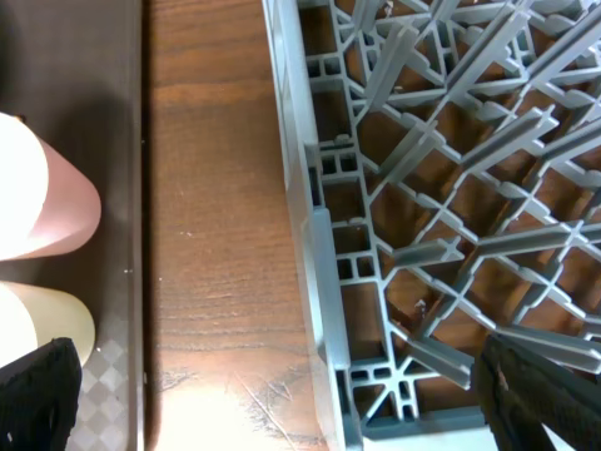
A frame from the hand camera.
Tell me the distance from the viewpoint to pixel <299, 115>.
Answer:
The depth is 17.9 cm.
Tell me the distance from the viewpoint to pixel <403, 410>.
Answer:
The depth is 25.2 cm.
Tell me the distance from the viewpoint to pixel <120, 137>.
Answer:
The depth is 27.8 cm.
